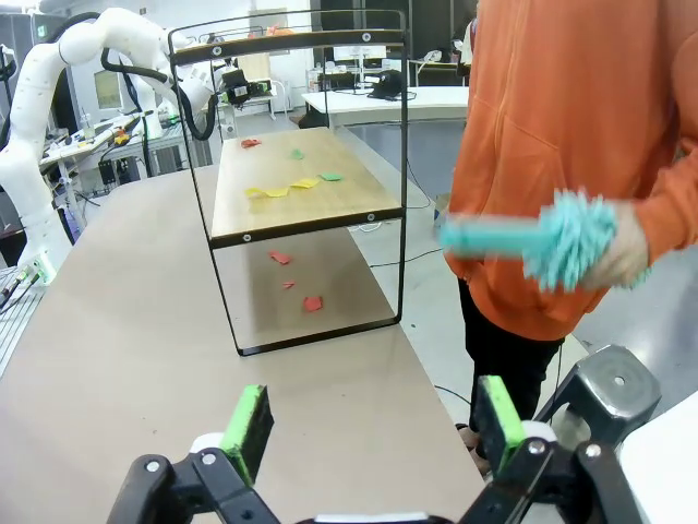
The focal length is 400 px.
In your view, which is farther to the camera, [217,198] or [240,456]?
[217,198]

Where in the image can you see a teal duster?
(567, 240)

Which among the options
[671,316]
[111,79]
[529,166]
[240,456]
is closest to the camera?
[240,456]

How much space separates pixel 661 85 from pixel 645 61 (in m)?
0.036

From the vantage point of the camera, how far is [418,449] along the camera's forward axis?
0.344 meters

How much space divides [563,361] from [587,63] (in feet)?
4.604

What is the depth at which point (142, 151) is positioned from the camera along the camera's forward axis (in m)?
2.046

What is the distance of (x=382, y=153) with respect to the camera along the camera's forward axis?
3621 millimetres

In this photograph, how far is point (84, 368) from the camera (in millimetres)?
438

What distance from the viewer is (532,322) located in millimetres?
616

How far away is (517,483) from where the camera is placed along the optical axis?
79mm

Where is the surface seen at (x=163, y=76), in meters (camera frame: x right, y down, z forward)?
(-0.452, -0.475, 0.810)

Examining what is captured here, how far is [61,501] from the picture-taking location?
0.276 metres

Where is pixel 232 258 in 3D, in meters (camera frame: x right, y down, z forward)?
(-0.194, -0.021, 0.648)

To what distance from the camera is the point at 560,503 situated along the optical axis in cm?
8.4

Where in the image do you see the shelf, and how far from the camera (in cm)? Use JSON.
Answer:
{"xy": [293, 202], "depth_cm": 42.9}

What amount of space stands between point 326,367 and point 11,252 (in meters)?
2.276

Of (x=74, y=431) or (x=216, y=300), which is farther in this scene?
(x=216, y=300)

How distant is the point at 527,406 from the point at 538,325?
296mm
